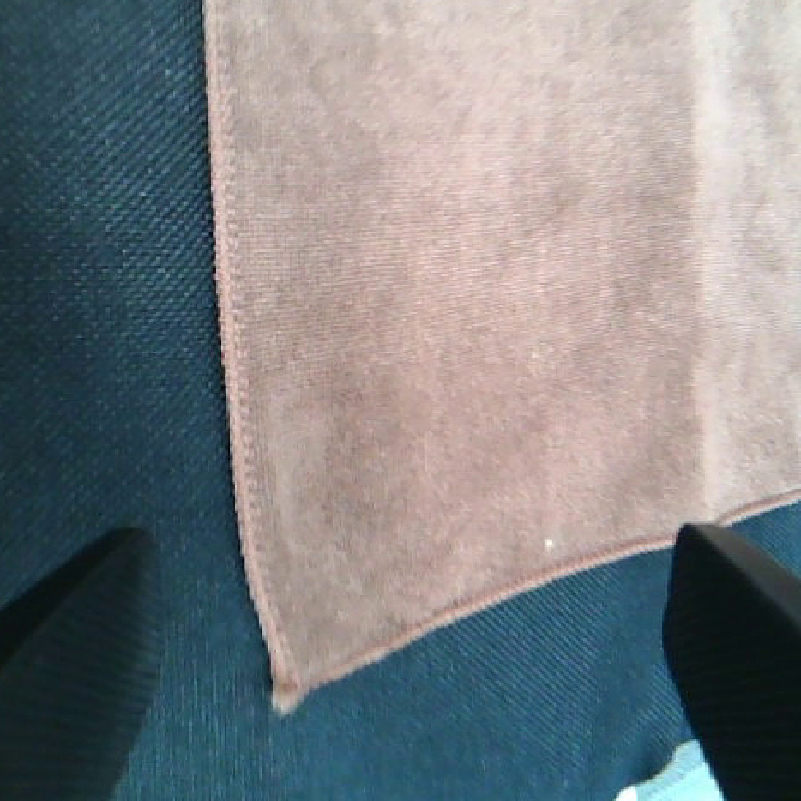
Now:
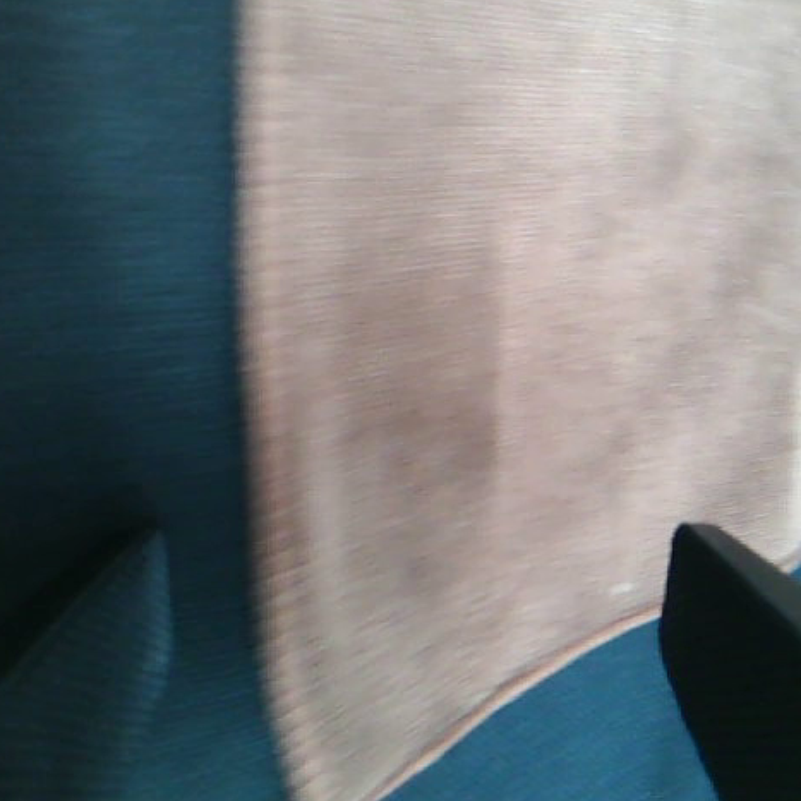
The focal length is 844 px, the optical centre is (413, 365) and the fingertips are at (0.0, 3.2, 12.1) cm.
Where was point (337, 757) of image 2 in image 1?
[293, 639]
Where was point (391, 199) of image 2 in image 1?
[320, 233]
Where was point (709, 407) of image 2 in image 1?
[613, 396]
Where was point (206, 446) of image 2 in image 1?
[189, 404]
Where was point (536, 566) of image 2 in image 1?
[466, 518]
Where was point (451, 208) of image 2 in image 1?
[371, 238]
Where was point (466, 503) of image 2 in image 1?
[400, 462]
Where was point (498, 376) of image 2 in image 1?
[421, 365]
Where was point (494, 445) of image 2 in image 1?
[422, 418]
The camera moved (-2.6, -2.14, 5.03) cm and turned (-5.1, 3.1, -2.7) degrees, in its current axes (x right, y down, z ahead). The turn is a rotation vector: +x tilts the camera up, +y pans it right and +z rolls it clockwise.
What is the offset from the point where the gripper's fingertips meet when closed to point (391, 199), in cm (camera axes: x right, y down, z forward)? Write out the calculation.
In image 1: (320, 233)
Lens distortion: small
Without the rotation = (320, 233) rotated by (5.1, -3.1, 2.7) degrees = (280, 148)
Disparity in x = 280 - 391 = -111 px
Pixels from centre = 280 - 413 = -133 px
Depth = (focal length · move right - pixels from centre · move ahead) / disparity = (844 · (-2.6) - (-133) · 5.03) / (-111) = (-2194.4 - (-668.99)) / (-111) = -1525.41 / (-111) = 13.7 cm
Right of the camera = (x - centre x) · depth / focal length = (391 - 413) · 13.7 / 844 = -0.4 cm
Down from the camera = (y - centre y) · depth / focal length = (199 - 365) · 13.7 / 844 = -2.7 cm
Offset = (right, down, depth) - fingertips = (-0.4, -2.7, 13.7) - (0.0, 3.2, 12.1) = (-0.4, -5.9, 1.6) cm
Between the fingers? no
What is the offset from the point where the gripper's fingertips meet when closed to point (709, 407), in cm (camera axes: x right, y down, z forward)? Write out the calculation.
In image 1: (613, 396)
Lens distortion: small
Without the rotation = (613, 396) rotated by (5.1, -3.1, 2.7) degrees = (565, 329)
Disparity in x = 565 - 709 = -144 px
Pixels from centre = 565 - 413 = 152 px
Depth = (focal length · move right - pixels from centre · move ahead) / disparity = (844 · (-2.6) - 152 · 5.03) / (-144) = (-2194.4 - 764.56) / (-144) = -2958.96 / (-144) = 20.5 cm
Right of the camera = (x - centre x) · depth / focal length = (709 - 413) · 20.5 / 844 = 7.2 cm
Down from the camera = (y - centre y) · depth / focal length = (407 - 365) · 20.5 / 844 = 1.0 cm
Offset = (right, down, depth) - fingertips = (7.2, 1.0, 20.5) - (0.0, 3.2, 12.1) = (7.2, -2.2, 8.4) cm
Between the fingers? no
